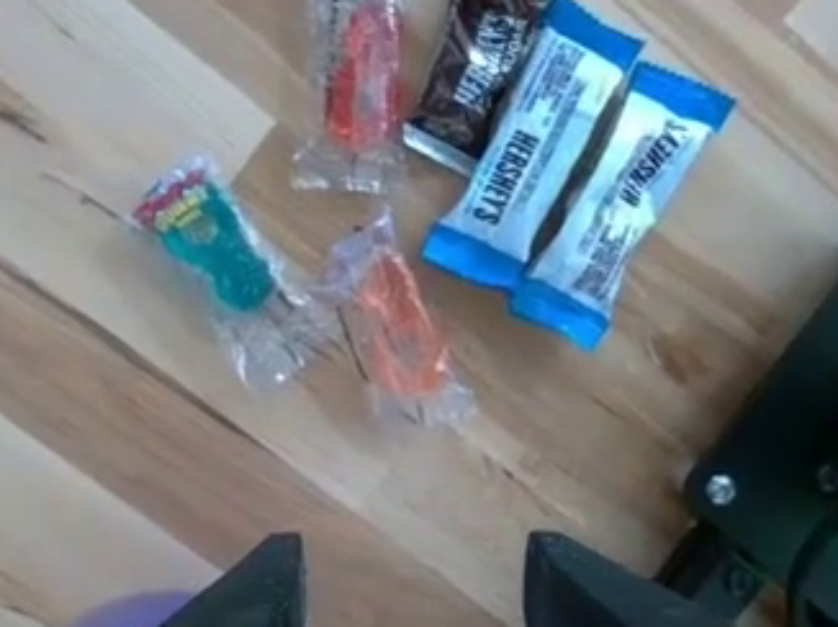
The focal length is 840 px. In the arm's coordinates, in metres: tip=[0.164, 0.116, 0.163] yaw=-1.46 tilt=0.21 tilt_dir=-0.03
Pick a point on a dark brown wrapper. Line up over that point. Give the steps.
Dark brown wrapper: at (499, 42)
Where the gripper would land: (364, 399)
Gap right in the image ≈ 0.042 m
Gap up in the image ≈ 0.114 m
Image right, in the arm's axes = (cos(yaw), sin(yaw)) = (cos(-1.46), sin(-1.46)) = (0.111, -0.994)
Image up, in the arm's axes = (-sin(yaw), cos(yaw)) = (0.994, 0.111)
Move = gap right * image right + gap up * image up = 0.042 * (0.111, -0.994) + 0.114 * (0.994, 0.111) = (0.118, -0.029) m
New position = tip + move = (0.164, 0.116) + (0.118, -0.029) = (0.282, 0.087) m
Length of the move = sqrt(0.118^2 + (-0.029)^2) = 0.122 m
Lined up before the move (within 0.02 m)? 0.122 >= 0.02, so no
